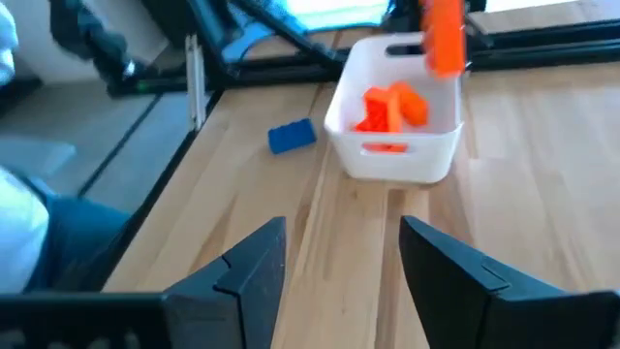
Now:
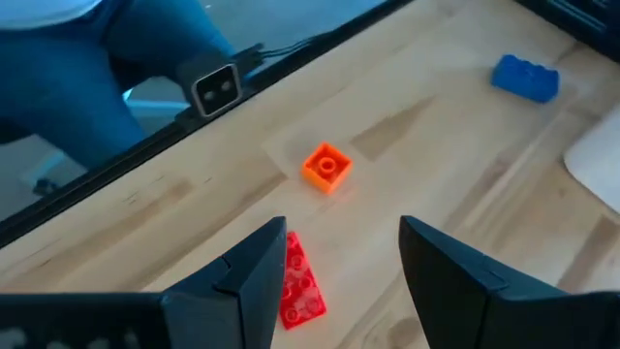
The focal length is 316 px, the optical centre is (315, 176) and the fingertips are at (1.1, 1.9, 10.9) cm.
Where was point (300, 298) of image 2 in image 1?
out of view
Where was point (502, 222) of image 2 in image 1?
[324, 245]
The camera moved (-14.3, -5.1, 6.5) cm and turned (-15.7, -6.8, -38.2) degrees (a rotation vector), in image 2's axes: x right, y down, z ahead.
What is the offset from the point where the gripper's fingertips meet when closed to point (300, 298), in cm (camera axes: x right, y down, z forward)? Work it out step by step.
In image 1: out of view, so can't triangulate
Depth ~ 22.5 cm
Right of the camera = (x - centre x) * depth / focal length = (300 - 315) * 22.5 / 316 = -1.1 cm
Down from the camera = (y - centre y) * depth / focal length = (298 - 176) * 22.5 / 316 = 8.7 cm
From the fingertips = (right, down, depth) - fingertips = (-1.1, 8.7, 22.5) - (1.1, 1.9, 10.9) = (-2.2, 6.8, 11.6) cm
Between the fingers? no
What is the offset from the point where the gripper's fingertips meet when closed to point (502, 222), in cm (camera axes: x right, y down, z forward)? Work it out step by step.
In image 1: (324, 245)
Lens distortion: small
Corrected for the turn = (324, 245) rotated by (15.7, 6.8, 38.2) degrees = (342, 167)
Shift in x = 342 - 502 = -160 px
Pixels from centre = 342 - 315 = 27 px
Depth = (focal length * move right - pixels from centre * move ahead) / shift = (316 * (-14.3) - 27 * 6.5) / (-160) = (-4518.8 - 175.5) / (-160) = -4694.3 / (-160) = 29.3 cm
Right of the camera ~ 17.4 cm
Down from the camera ~ 4.4 cm
From the fingertips = (right, down, depth) - fingertips = (17.4, 4.4, 29.3) - (1.1, 1.9, 10.9) = (16.3, 2.5, 18.4) cm
Between the fingers? no
